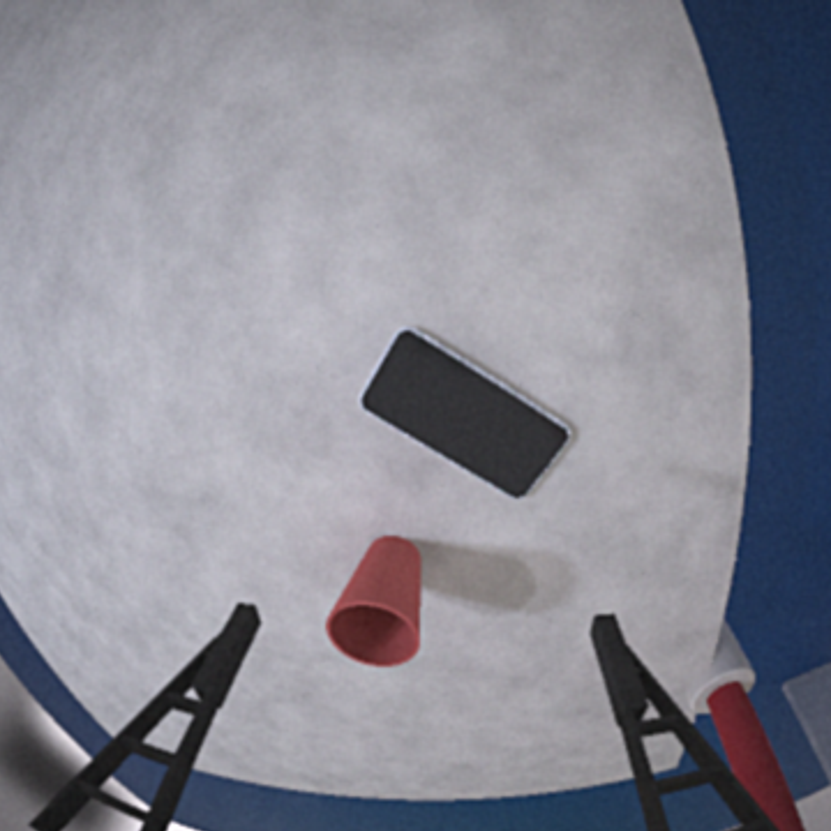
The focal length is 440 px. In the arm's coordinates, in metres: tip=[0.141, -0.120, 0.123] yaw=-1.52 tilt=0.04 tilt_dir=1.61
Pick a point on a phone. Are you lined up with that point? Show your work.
Phone: pixel (462, 414)
Spot straight below the gripper: (455, 408)
Error right in the image ≈ 0.005 m
Error up in the image ≈ -0.004 m
Image right, in the arm's axes = (cos(yaw), sin(yaw)) = (cos(-1.52), sin(-1.52)) = (0.051, -0.999)
Image up, in the arm's axes = (-sin(yaw), cos(yaw)) = (0.999, 0.051)
Move = error right × image right + error up × image up = 0.005 × (0.051, -0.999) + (-0.004) × (0.999, 0.051) = (-0.004, -0.005) m
New position = tip + move = (0.141, -0.120) + (-0.004, -0.005) = (0.137, -0.125) m
Distance to move = √((-0.004)² + (-0.005)²) = 0.006 m
Lined up (within 0.02 m)? 0.006 < 0.02, so yes
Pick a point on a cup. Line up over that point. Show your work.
Cup: pixel (388, 589)
Spot straight below the gripper: (455, 408)
Error right in the image ≈ -0.042 m
Error up in the image ≈ -0.108 m
Image right, in the arm's axes = (cos(yaw), sin(yaw)) = (cos(-1.52), sin(-1.52)) = (0.051, -0.999)
Image up, in the arm's axes = (-sin(yaw), cos(yaw)) = (0.999, 0.051)
Move = error right × image right + error up × image up = -0.042 × (0.051, -0.999) + (-0.108) × (0.999, 0.051) = (-0.110, 0.036) m
New position = tip + move = (0.141, -0.120) + (-0.110, 0.036) = (0.031, -0.084) m
Distance to move = √((-0.110)² + 0.036²) = 0.116 m
Already lined up (within 0.02 m)? 0.116 ≥ 0.02, so no
